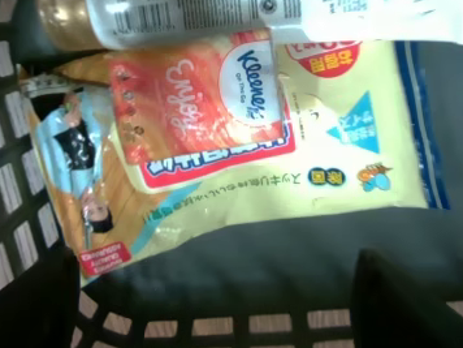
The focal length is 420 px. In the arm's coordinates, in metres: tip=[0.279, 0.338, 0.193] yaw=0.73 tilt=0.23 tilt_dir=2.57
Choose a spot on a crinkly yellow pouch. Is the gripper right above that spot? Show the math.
Crinkly yellow pouch: pixel (353, 159)
Going straight down, the gripper lands at: (220, 146)
Error right in the image ~ 0.070 m
Error up in the image ~ -0.015 m
Image right, in the arm's axes = (cos(yaw), sin(yaw)) = (cos(0.73), sin(0.73)) = (0.745, 0.667)
Image up, in the arm's axes = (-sin(yaw), cos(yaw)) = (-0.667, 0.745)
Move = error right * image right + error up * image up = 0.070 * (0.745, 0.667) + (-0.015) * (-0.667, 0.745) = (0.062, 0.036) m
Target = tip + move = (0.279, 0.338) + (0.062, 0.036) = (0.341, 0.374) m
Distance to move = sqrt(0.062**2 + 0.036**2) = 0.072 m
Lined up (within 0.02 m)? 0.072 >= 0.02, so no
